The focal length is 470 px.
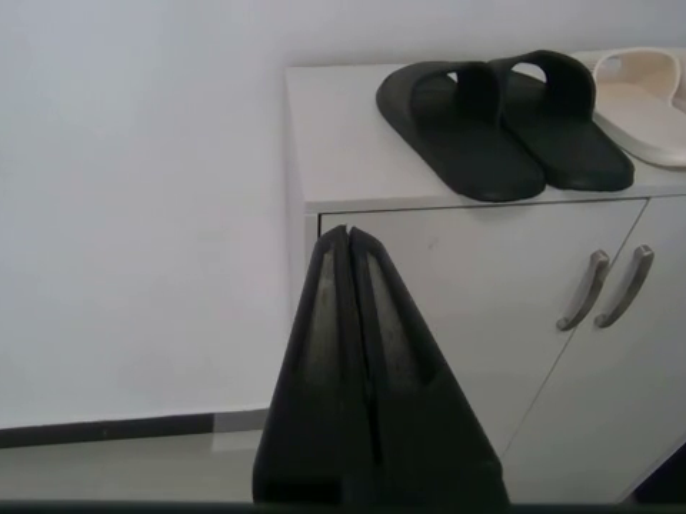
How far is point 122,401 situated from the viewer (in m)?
0.79

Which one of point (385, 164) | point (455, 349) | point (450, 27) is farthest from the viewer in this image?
point (450, 27)

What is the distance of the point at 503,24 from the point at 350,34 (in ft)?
0.55

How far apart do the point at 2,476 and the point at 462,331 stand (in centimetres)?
88.7

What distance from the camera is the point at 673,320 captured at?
1.418ft

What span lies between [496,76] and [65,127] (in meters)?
0.44

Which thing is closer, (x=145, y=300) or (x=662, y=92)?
(x=662, y=92)

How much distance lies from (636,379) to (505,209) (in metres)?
0.31

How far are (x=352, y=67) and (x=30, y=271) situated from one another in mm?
494

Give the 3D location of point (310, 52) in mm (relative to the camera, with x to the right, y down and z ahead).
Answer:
(-35, -217, 489)

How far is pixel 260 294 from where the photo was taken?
679 millimetres

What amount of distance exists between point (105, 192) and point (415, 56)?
0.39 meters

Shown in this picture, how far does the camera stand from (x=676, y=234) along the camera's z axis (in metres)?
0.36

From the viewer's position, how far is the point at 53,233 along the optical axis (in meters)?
0.56

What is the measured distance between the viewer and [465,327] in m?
0.38

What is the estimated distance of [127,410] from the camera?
808 millimetres

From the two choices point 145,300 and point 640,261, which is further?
point 145,300

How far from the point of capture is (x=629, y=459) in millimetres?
625

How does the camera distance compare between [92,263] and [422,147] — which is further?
[92,263]

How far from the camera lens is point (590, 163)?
0.31 metres

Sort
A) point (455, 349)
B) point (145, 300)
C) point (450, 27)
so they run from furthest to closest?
point (145, 300) > point (450, 27) > point (455, 349)

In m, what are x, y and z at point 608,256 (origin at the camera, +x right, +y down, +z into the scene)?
(0.197, 0.000, 0.359)

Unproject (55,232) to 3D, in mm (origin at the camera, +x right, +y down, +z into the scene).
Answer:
(-367, -32, 560)
